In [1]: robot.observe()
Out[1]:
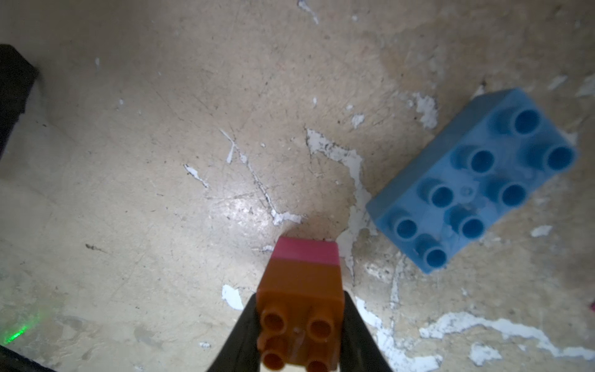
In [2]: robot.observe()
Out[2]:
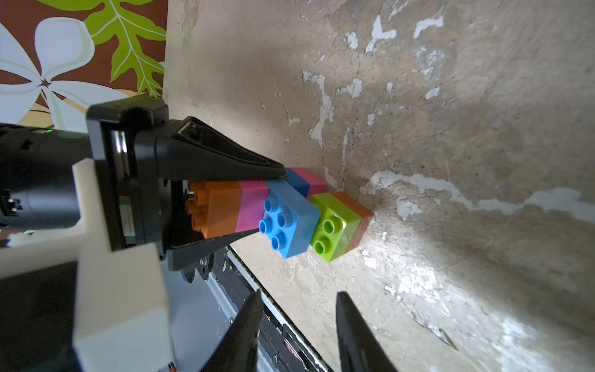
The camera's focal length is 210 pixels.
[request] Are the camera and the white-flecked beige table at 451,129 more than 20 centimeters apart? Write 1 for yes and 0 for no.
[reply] 0
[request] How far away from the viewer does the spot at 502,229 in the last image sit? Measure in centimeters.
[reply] About 10.9 centimeters.
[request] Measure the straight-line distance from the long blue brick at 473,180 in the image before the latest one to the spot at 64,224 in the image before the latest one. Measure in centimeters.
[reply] About 21.8 centimeters.
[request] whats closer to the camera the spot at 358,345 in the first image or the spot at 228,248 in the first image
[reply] The spot at 358,345 in the first image.
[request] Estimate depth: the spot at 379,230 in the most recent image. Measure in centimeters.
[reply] About 15.4 centimeters.
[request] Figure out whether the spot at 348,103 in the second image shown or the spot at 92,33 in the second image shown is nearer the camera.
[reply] The spot at 348,103 in the second image shown.
